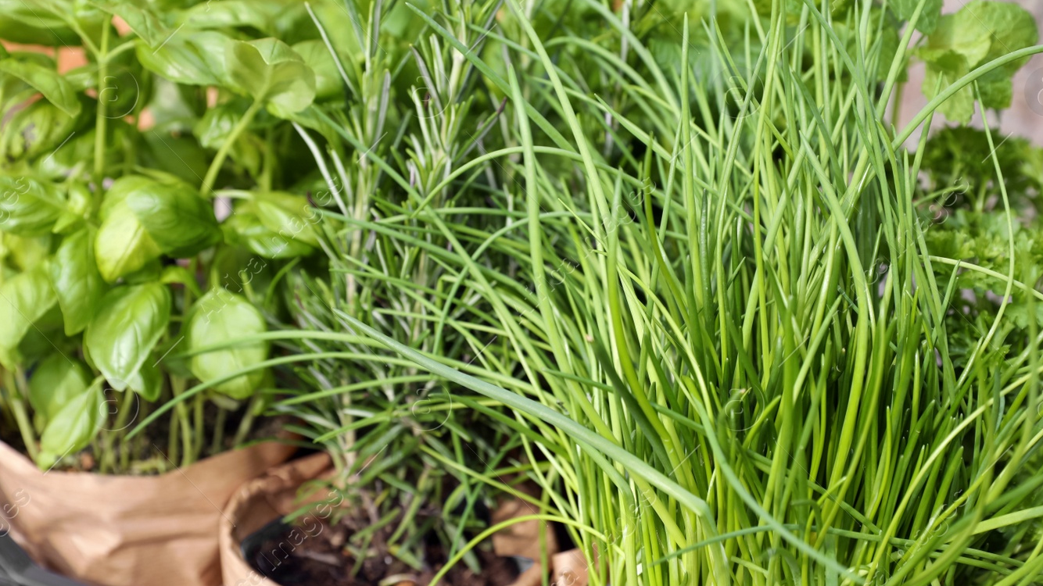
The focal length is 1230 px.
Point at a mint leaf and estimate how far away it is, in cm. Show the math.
Position in the image: (976, 51)
Endpoints: (942, 112), (1016, 5)
Span in the image = √((1016 - 942)² + (112 - 5)²) = 130 px
Actual span ≈ 5.1 cm
Distance = focal length × actual span / span in the image = 1230 × 5.1 / 130 = 48.3 cm
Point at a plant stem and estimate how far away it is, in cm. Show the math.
Position in the image: (100, 117)
Endpoints: (97, 205), (108, 21)
Span in the image = √((108 - 97)² + (205 - 21)²) = 184 px
Actual span ≈ 7.7 cm
Distance = focal length × actual span / span in the image = 1230 × 7.7 / 184 = 51.5 cm
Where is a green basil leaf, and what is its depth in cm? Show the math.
Position in the image: (152, 225)
Endpoints: (95, 241), (212, 206)
Span in the image = √((212 - 95)² + (241 - 206)²) = 122 px
Actual span ≈ 4.7 cm
Distance = focal length × actual span / span in the image = 1230 × 4.7 / 122 = 47.4 cm
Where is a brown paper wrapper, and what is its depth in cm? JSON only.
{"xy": [123, 519], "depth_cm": 51.3}
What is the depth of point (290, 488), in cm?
53.5
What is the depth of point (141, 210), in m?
0.46
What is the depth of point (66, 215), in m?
0.48
